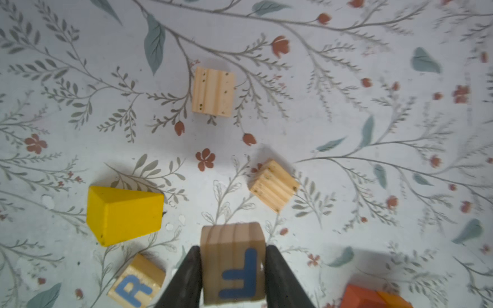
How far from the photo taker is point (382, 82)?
17.0 centimetres

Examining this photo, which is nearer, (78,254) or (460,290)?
(78,254)

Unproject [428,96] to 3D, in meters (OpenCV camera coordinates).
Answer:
(0.161, -0.048, 0.178)

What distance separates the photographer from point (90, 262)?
0.150 metres

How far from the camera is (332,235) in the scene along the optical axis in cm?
17.9

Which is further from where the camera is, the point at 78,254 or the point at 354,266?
the point at 354,266

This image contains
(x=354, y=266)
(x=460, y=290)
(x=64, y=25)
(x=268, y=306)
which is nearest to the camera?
(x=268, y=306)

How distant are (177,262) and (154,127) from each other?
10.7 centimetres

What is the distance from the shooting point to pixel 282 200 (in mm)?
153

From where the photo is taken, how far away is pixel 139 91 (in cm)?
14.1

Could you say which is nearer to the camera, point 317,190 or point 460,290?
point 317,190

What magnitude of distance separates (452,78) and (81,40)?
1.014 ft

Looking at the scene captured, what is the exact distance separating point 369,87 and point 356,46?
3.4 cm

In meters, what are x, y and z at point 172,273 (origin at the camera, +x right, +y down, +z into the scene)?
(-0.064, 0.096, 0.161)

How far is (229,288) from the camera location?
83 millimetres

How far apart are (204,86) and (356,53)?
5.16 inches

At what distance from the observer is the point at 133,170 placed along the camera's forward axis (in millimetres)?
147

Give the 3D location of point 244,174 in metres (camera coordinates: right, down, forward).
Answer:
(-0.003, 0.016, 0.161)

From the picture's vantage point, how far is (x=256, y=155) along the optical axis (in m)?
0.161

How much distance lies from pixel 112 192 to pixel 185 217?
0.186 ft

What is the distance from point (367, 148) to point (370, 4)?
112mm

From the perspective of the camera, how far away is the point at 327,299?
185 mm

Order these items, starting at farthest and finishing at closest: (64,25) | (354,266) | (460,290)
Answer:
(460,290)
(354,266)
(64,25)
